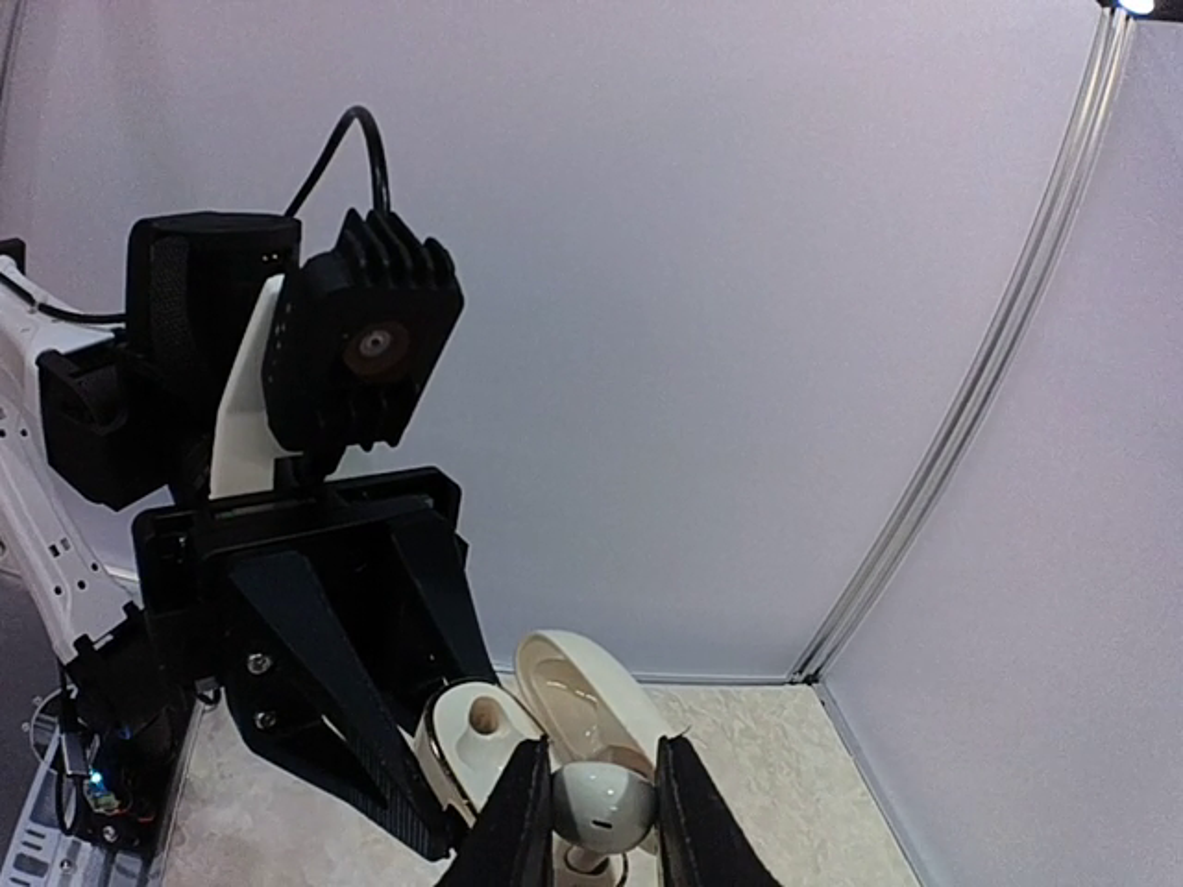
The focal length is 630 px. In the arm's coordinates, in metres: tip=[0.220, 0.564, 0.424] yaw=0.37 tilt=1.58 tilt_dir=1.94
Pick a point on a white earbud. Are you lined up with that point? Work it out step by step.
White earbud: pixel (605, 804)
Where the gripper would land if lowered straight down: (601, 766)
Gap right in the image ~ -0.001 m
Gap up in the image ~ -0.010 m
Image right, in the arm's axes = (cos(yaw), sin(yaw)) = (cos(0.37), sin(0.37)) = (0.932, 0.362)
Image up, in the arm's axes = (-sin(yaw), cos(yaw)) = (-0.362, 0.932)
Move = gap right * image right + gap up * image up = -0.001 * (0.932, 0.362) + (-0.010) * (-0.362, 0.932) = (0.003, -0.010) m
Target = tip + move = (0.220, 0.564) + (0.003, -0.010) = (0.223, 0.554) m
Length of the move = sqrt(0.003**2 + (-0.010)**2) = 0.010 m
Lined up (within 0.02 m)? 0.010 < 0.02, so yes
